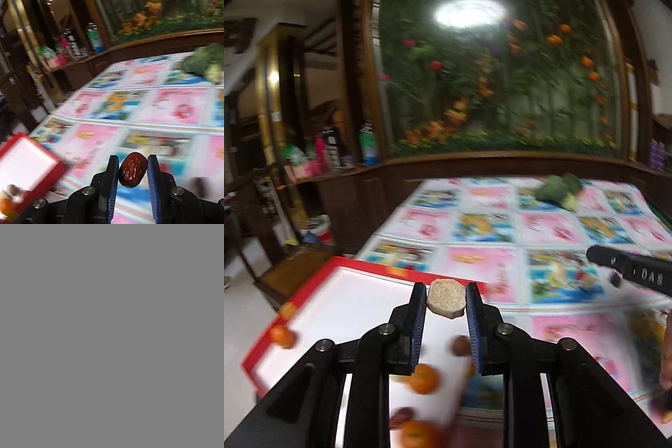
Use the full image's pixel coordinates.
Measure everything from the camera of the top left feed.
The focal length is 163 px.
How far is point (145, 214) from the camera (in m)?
0.16
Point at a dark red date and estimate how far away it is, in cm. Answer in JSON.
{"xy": [132, 169], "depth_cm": 10.9}
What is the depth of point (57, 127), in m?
0.40
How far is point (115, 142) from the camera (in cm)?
28.4
